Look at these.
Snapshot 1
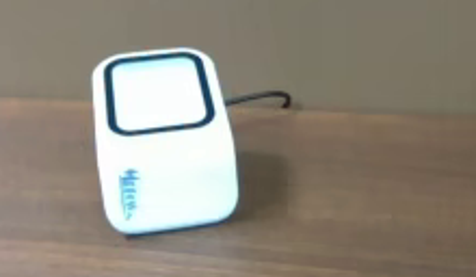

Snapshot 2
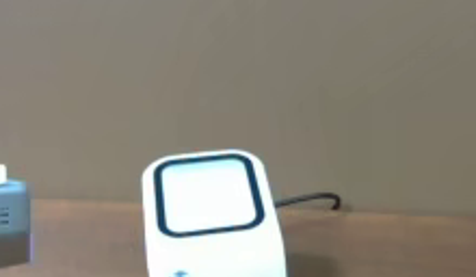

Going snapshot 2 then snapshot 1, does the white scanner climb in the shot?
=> Yes.
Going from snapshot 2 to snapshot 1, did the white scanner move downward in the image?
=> No.
